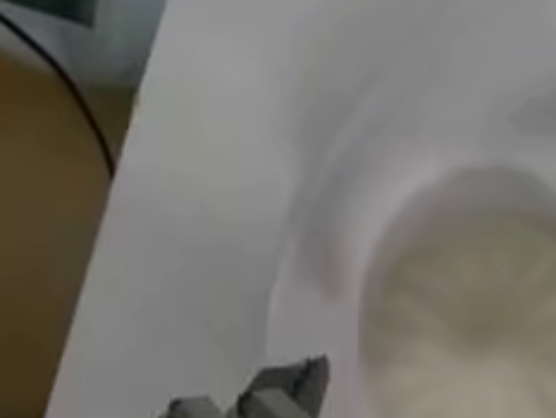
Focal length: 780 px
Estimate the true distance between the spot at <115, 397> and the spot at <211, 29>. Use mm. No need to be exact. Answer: 138mm.
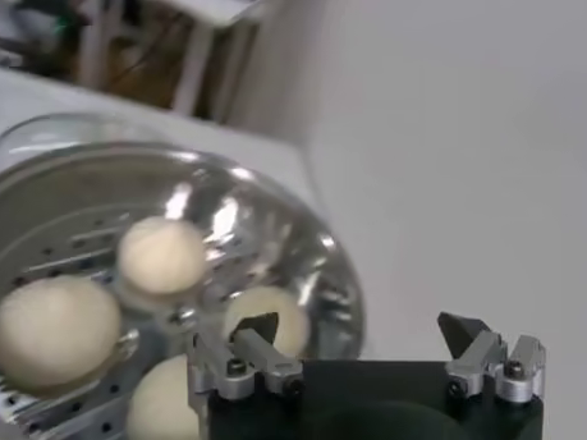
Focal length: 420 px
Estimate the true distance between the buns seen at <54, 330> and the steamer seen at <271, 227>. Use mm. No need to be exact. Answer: 215mm.
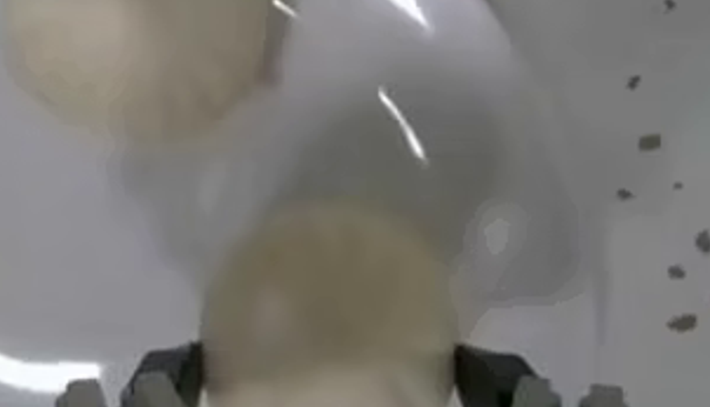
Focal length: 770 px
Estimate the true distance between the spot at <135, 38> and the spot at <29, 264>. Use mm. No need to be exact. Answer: 83mm.
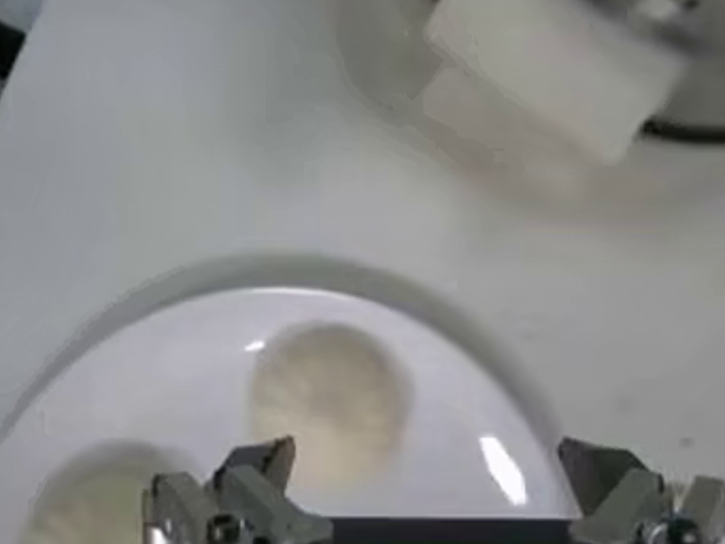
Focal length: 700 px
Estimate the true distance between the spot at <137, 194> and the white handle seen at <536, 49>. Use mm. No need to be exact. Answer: 259mm.
